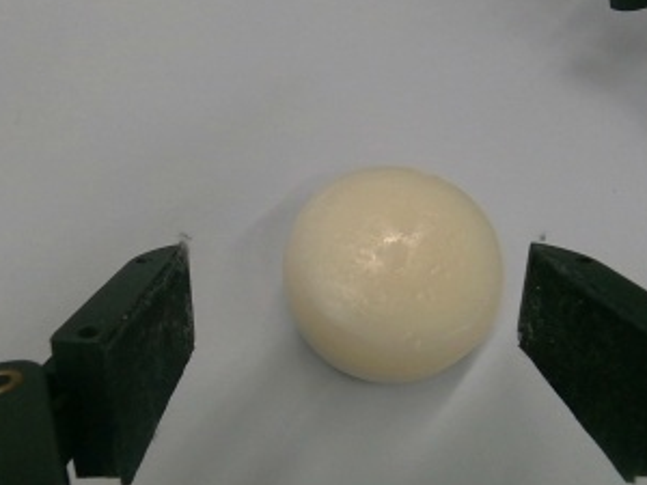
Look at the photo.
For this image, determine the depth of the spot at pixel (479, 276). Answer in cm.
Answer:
About 13.4 cm
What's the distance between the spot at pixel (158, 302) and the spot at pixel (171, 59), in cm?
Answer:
About 17.3 cm
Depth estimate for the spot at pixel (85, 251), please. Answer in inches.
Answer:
About 6.6 in
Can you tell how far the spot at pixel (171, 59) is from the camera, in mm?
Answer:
About 218 mm
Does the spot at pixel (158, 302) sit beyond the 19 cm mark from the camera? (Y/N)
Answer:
N
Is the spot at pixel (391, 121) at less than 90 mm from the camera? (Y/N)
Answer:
N
